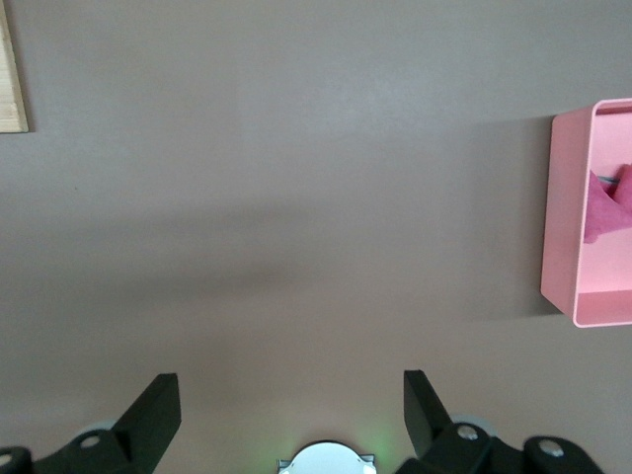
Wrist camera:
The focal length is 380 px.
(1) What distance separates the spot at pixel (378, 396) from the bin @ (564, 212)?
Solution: Approximately 433 millimeters.
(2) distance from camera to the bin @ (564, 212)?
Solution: 566 millimeters or so.
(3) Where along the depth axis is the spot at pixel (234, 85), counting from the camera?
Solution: I'd say 569 millimeters.
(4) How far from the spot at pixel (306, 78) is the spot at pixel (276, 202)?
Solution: Close to 193 millimeters.
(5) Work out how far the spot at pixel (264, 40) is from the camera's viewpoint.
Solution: I'd say 556 millimeters.
